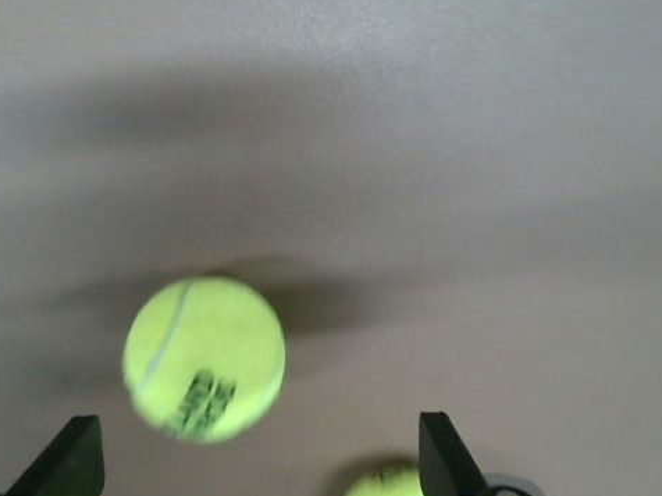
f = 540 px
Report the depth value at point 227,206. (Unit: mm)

247 millimetres

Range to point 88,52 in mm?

221 millimetres

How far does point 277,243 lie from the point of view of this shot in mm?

255 millimetres

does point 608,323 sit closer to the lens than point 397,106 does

no

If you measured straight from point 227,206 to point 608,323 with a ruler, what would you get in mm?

199 millimetres

